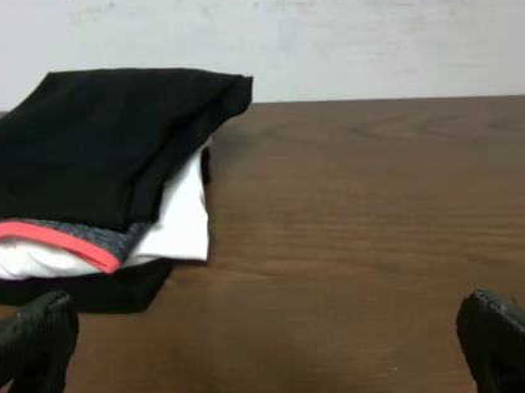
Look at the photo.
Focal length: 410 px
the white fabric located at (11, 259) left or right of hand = left
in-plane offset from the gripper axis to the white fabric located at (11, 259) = 7 inches left / 4 inches down
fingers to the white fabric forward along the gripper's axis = 6 inches
